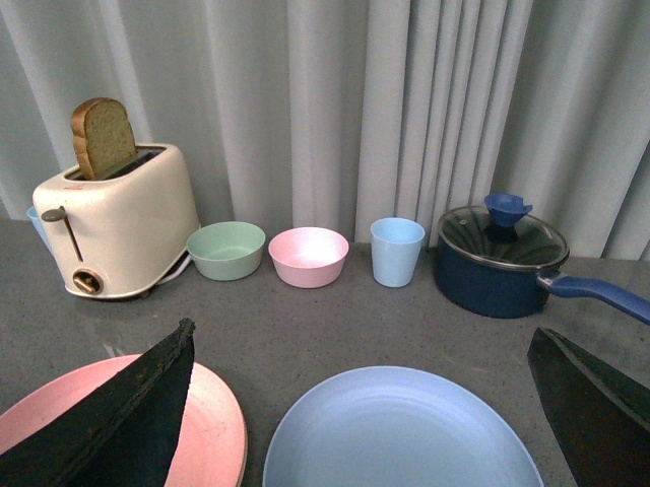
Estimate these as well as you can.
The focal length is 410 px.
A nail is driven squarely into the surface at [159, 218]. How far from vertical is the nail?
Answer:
87 deg
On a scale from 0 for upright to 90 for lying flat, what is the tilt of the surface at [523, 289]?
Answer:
3 deg
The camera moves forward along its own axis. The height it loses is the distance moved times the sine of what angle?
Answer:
30 deg
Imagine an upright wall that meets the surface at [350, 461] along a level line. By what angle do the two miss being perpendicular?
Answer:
2 deg
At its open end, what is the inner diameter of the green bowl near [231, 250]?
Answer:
110 millimetres
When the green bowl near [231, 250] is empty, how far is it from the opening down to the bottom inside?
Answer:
36 millimetres
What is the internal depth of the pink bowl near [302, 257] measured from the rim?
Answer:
39 millimetres
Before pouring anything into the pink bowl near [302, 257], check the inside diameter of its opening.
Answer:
113 millimetres
